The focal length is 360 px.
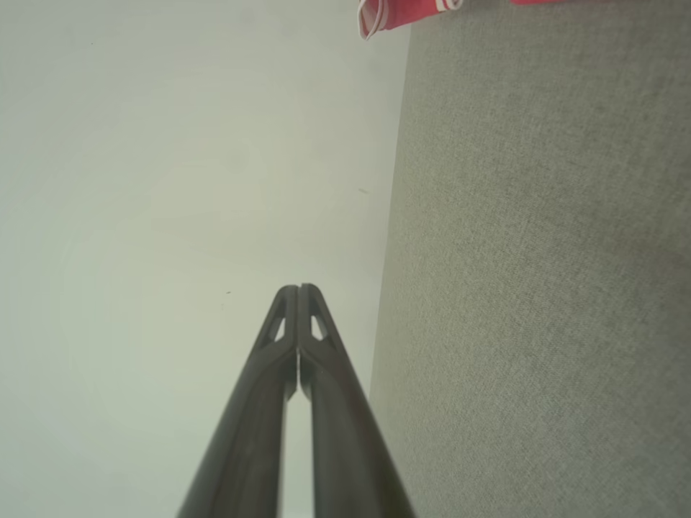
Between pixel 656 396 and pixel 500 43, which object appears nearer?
pixel 656 396

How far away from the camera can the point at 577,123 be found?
0.165 m

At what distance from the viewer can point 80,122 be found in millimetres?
415

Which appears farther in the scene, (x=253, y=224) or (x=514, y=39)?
(x=253, y=224)

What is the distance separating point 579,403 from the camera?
0.162 m

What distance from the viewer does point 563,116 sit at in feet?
0.567

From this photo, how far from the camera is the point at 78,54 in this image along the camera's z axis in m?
0.389

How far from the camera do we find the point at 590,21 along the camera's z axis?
6.22 inches

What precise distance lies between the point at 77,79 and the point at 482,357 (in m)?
0.520

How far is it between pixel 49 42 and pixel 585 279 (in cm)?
55.5

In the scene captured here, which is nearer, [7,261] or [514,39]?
[514,39]

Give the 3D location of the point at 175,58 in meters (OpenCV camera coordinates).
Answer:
(-0.203, -0.241, 0.421)

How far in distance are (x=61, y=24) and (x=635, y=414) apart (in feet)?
1.923

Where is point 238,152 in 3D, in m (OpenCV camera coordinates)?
(-0.144, -0.144, 0.477)

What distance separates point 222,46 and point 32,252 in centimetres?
37.9

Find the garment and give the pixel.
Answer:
(406, 9)

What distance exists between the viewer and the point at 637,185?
138 millimetres

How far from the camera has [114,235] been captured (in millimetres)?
467
